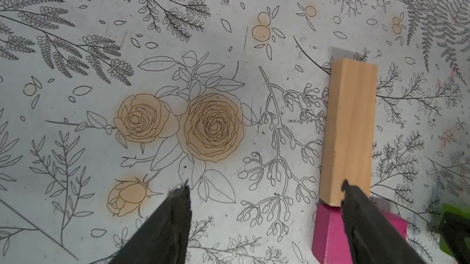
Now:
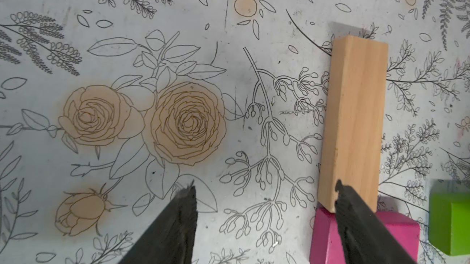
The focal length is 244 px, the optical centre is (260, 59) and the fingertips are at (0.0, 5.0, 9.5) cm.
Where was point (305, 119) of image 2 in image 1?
[308, 127]
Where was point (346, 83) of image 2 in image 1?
[343, 98]
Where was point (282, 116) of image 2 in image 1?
[289, 124]
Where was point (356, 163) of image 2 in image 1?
[351, 165]
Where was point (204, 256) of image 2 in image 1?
[224, 240]
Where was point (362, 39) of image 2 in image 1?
[356, 61]
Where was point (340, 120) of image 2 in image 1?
[337, 128]
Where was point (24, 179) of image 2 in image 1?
[85, 167]
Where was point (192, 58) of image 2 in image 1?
[218, 74]
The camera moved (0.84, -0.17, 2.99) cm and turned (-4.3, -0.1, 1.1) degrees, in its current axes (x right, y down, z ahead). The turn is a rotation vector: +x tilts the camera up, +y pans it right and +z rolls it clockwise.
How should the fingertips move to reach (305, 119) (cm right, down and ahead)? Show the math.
Same point in image 1: (308, 127)
Lens distortion: small, but non-square pixels can throw off triangulation
Depth ≈ 13.9 cm
Right of the camera ≈ 2.5 cm
Down from the camera ≈ 3.2 cm
Offset = (right, down, depth) − fingertips = (2.5, 3.2, 13.9) − (0.0, 5.0, 9.5) = (2.5, -1.8, 4.4) cm
Between the fingers? no
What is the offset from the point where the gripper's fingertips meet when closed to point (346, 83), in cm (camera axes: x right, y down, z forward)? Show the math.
Same point in image 1: (343, 98)
Lens distortion: small
Without the rotation = (343, 98) rotated by (4.3, 0.1, -1.1) degrees = (343, 78)
Parallax in y = 78 − 83 = -5 px, too small to triangulate
Depth ≈ 13.2 cm
Right of the camera = (x − centre x) × depth / focal length = (346 − 260) × 13.2 / 244 = 4.7 cm
Down from the camera = (y − centre y) × depth / focal length = (83 − 59) × 13.2 / 244 = 1.3 cm
Offset = (right, down, depth) − fingertips = (4.7, 1.3, 13.2) − (0.0, 5.0, 9.5) = (4.7, -3.7, 3.7) cm
Between the fingers? no
